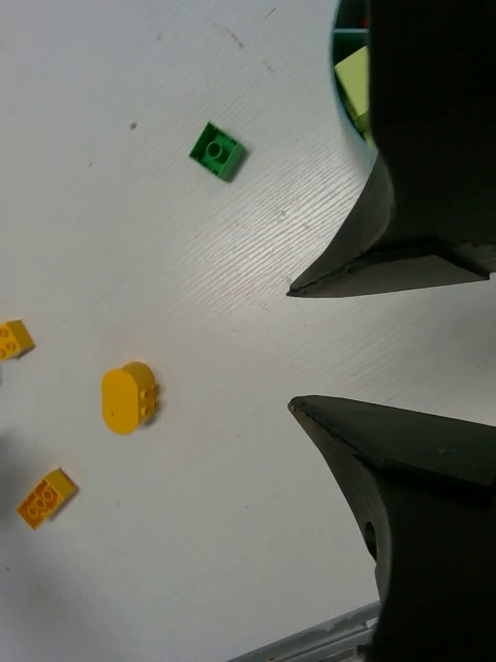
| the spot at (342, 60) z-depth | 22.9 cm |
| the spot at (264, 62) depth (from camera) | 32.1 cm |
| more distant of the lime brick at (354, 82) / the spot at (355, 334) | the spot at (355, 334) |
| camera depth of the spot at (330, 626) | 38.9 cm |
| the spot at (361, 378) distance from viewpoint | 34.2 cm |
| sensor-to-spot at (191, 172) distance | 35.2 cm |
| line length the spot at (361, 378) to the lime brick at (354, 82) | 21.7 cm |
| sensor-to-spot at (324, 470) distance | 36.4 cm |
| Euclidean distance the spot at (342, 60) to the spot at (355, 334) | 19.4 cm |
